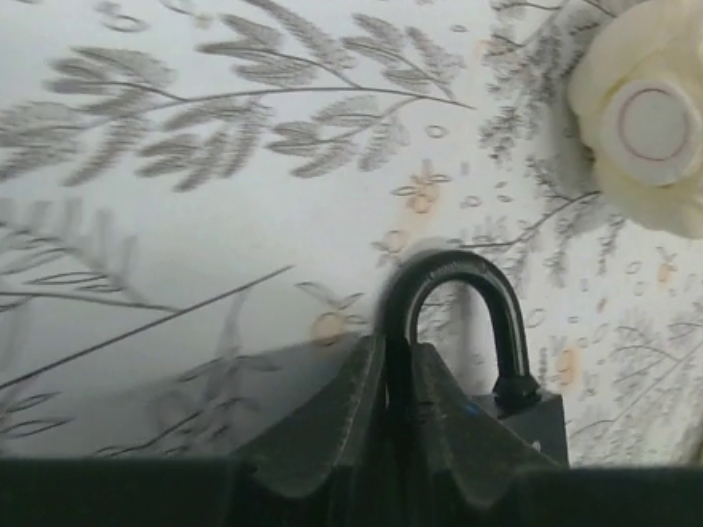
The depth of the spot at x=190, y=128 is 11.8 cm.
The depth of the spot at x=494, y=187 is 17.7 cm.
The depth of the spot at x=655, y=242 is 24.7 cm.
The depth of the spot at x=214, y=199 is 12.3 cm.
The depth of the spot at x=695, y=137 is 15.4 cm.
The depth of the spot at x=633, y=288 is 23.9 cm.
